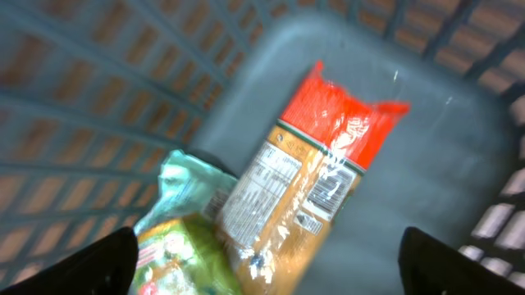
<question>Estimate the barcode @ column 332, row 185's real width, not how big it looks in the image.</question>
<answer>2.5 centimetres</answer>
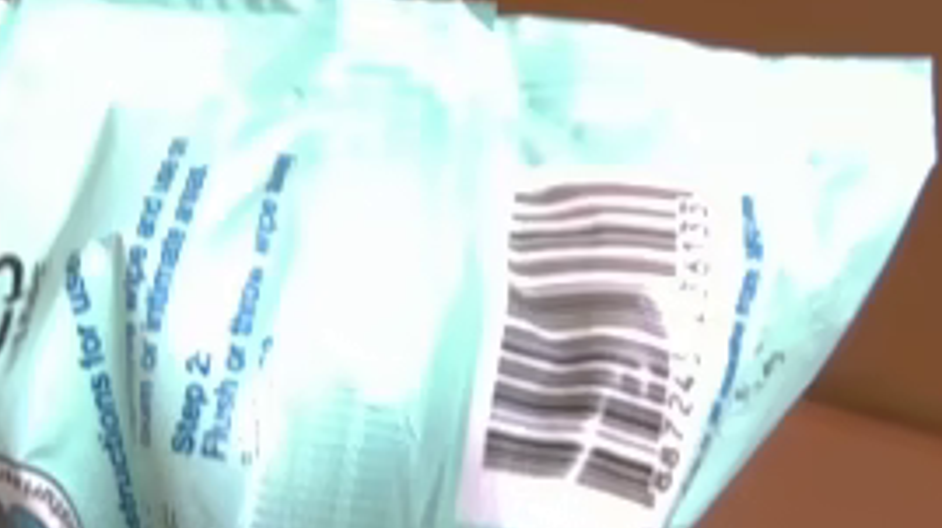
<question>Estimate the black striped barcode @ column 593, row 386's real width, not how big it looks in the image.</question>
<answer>1.1 centimetres</answer>
